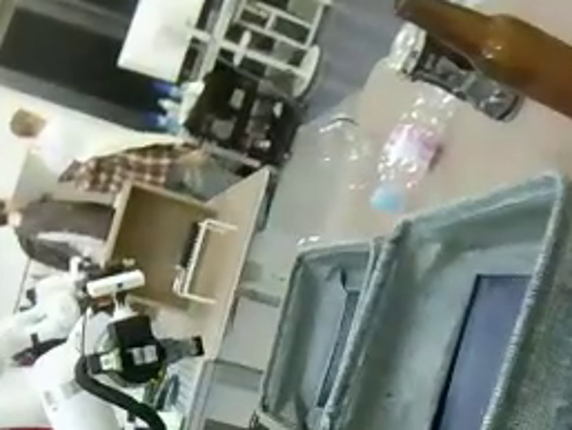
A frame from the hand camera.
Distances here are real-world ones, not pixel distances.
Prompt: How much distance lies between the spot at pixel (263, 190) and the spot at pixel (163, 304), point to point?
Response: My estimate is 0.5 m.

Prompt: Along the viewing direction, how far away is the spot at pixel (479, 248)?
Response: 0.7 m, roughly.

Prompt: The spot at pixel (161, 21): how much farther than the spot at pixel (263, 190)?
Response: Looks like 3.0 m.

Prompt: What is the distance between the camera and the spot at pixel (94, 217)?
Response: Close to 5.4 m.

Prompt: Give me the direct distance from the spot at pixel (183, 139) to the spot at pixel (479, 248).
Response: About 4.9 m.

